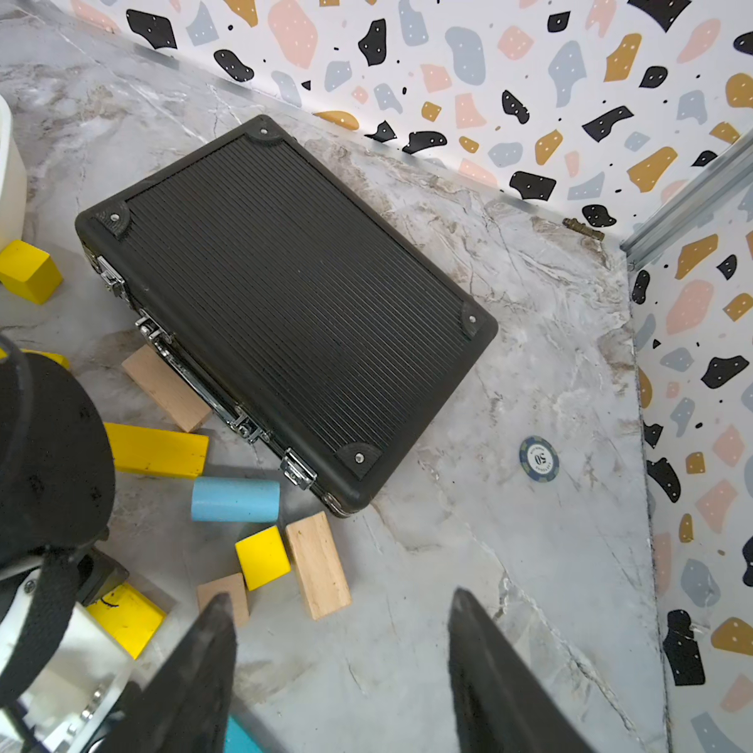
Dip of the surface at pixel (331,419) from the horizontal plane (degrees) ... 2
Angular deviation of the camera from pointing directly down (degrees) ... 30
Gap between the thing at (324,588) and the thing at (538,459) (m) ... 0.198
